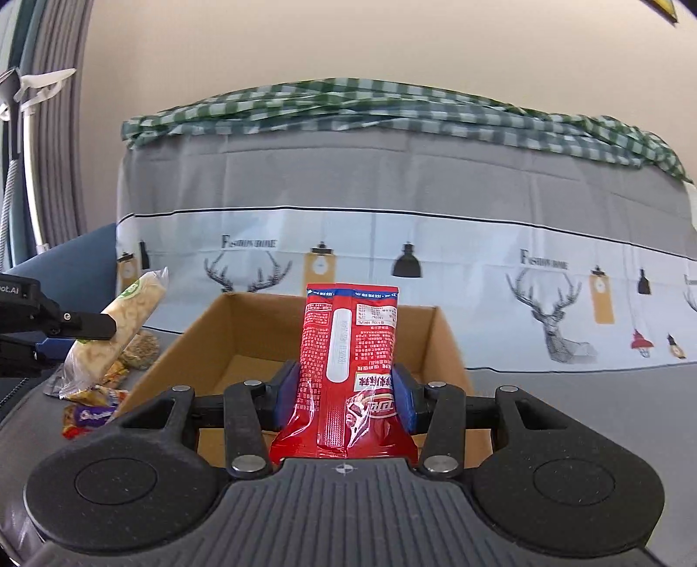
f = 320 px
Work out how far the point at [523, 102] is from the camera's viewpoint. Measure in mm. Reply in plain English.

About 668 mm.

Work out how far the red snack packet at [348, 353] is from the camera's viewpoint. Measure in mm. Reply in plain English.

About 147 mm.

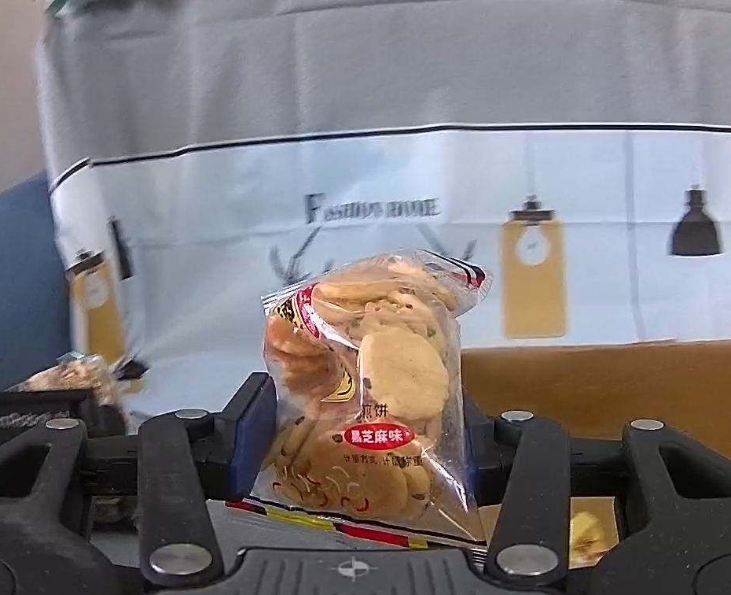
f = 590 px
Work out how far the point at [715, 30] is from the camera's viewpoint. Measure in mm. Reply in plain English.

About 471 mm.

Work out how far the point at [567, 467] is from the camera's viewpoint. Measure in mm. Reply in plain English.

About 81 mm.

